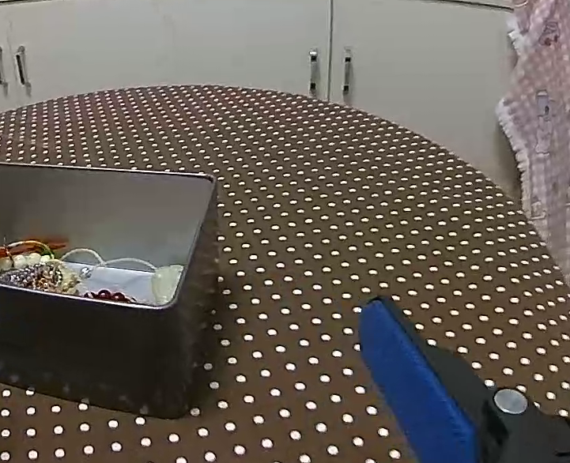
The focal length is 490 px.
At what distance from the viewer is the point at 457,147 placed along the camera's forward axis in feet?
3.451

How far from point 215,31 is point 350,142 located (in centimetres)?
64.5

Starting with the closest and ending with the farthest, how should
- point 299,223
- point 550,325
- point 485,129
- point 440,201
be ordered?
point 550,325 → point 299,223 → point 440,201 → point 485,129

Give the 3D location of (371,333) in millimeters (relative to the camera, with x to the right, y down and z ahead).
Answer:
(22, 25, 117)

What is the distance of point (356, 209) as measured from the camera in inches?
13.06

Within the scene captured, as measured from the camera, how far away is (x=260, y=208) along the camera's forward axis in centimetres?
32.7

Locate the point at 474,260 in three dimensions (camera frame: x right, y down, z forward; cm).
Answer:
(11.8, 2.0, 28.6)

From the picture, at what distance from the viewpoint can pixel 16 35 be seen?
0.939 meters

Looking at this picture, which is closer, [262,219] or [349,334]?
[349,334]

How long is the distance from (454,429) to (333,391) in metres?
0.136

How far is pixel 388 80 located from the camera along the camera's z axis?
97.6 cm

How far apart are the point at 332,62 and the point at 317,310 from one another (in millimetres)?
811

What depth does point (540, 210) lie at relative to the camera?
3.110 ft

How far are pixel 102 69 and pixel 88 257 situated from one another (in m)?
0.867

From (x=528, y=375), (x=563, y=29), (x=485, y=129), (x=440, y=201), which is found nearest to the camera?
(x=528, y=375)

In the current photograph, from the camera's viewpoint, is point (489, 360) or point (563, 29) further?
point (563, 29)

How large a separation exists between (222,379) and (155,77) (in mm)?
911

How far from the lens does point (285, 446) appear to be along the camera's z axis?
0.616 feet

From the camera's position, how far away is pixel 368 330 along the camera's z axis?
4.67 inches

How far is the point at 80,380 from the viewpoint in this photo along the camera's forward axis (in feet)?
0.594

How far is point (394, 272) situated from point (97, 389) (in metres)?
0.171

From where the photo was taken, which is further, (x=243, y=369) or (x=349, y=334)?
(x=349, y=334)

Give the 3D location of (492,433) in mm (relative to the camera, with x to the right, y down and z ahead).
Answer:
(39, 36, 77)
